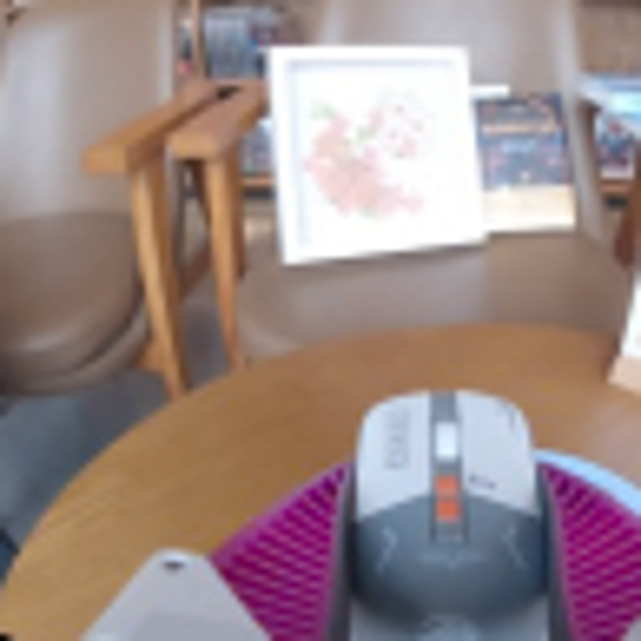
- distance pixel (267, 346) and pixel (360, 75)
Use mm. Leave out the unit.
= 390
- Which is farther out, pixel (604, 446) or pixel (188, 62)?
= pixel (188, 62)
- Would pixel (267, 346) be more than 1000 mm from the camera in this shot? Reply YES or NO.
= NO
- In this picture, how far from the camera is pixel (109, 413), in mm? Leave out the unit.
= 1209
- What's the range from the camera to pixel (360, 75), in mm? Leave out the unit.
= 744
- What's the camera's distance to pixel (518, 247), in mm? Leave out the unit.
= 766
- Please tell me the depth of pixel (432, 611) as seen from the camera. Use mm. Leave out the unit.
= 115
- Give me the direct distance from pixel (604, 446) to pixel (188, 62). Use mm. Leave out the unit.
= 1836
